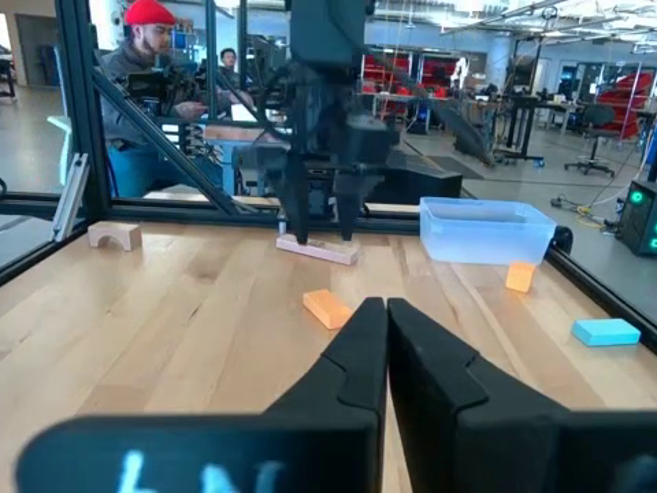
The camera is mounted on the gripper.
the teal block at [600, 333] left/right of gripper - right
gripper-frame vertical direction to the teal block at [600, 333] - down
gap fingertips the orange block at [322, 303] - 397 mm
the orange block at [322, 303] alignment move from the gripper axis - left 41 mm; down 181 mm
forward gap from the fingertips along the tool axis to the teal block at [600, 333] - 311 mm
